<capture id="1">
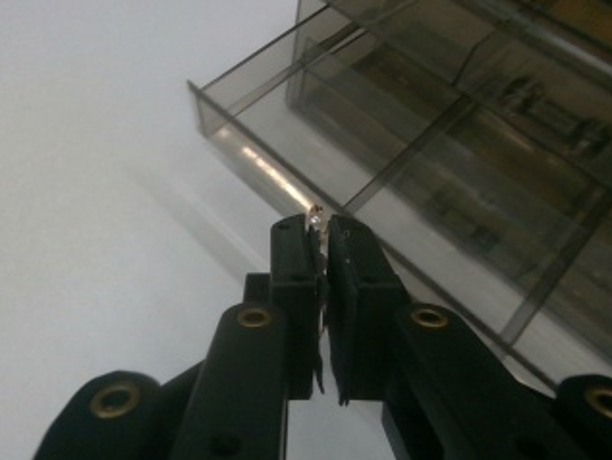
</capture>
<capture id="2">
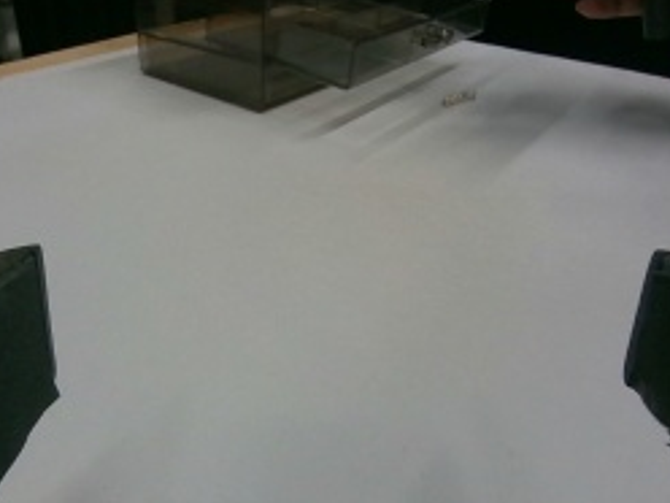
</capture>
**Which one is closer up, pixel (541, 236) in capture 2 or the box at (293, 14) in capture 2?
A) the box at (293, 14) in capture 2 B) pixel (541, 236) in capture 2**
B)

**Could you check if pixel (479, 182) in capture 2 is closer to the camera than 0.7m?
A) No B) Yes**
B)

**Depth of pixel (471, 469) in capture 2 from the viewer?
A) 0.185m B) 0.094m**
A)

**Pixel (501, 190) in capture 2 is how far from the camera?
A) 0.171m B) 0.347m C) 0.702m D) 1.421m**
B)

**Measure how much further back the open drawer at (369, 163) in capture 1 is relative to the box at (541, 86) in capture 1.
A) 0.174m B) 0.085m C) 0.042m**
B)

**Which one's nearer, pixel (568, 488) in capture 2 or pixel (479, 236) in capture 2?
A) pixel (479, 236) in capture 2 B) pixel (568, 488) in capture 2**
B)

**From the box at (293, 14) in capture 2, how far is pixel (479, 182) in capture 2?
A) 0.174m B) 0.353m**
A)

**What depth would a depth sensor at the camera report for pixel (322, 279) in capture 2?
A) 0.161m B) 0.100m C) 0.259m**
C)

